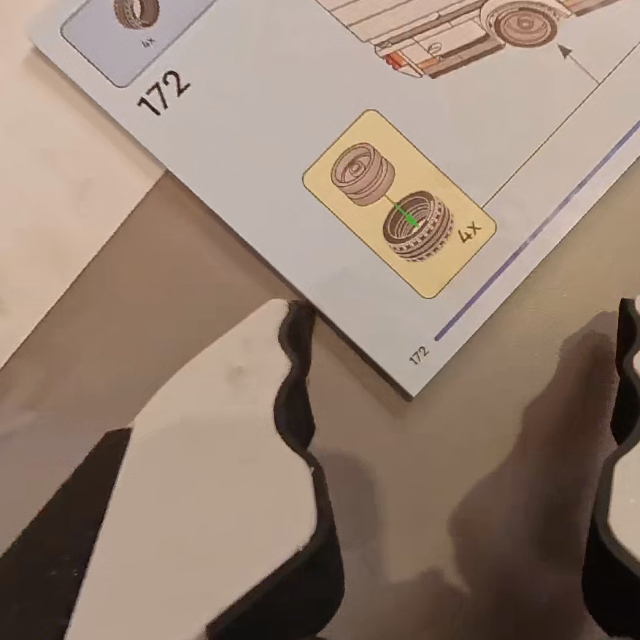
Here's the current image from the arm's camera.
The camera sees pixel <342, 461> at a depth of 148 millimetres.
Pixel <634, 120> and pixel <189, 182> are 111 millimetres apart.
From the lens, pixel <314, 488> is about 80 millimetres away.
Along the camera's viewing axis, pixel <129, 290> is 161 millimetres out.
Measured in 3D, the distance from pixel <342, 461> to pixel <314, 488> is 70 millimetres.
Ranking pixel <91, 206> and pixel <634, 120> by depth, the farther comes out as pixel <91, 206>.
